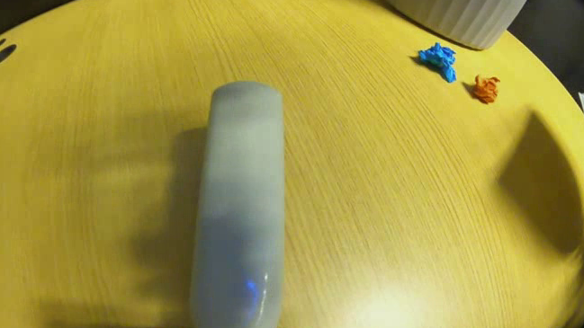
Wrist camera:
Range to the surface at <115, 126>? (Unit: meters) The distance from the camera to the surface at <115, 126> is 0.174 meters.
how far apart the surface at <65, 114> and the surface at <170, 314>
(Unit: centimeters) The real-world distance between the surface at <65, 114> and the surface at <170, 314> is approximately 18.8 centimeters.
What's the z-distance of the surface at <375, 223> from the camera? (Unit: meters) Looking through the camera, the surface at <375, 223> is about 0.174 meters away.
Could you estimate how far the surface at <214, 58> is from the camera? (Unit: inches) Along the camera's viewing axis, the surface at <214, 58> is 8.8 inches out.
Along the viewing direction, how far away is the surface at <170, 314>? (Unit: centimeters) The surface at <170, 314> sits 12.4 centimeters from the camera.
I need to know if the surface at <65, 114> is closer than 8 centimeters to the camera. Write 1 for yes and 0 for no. 0
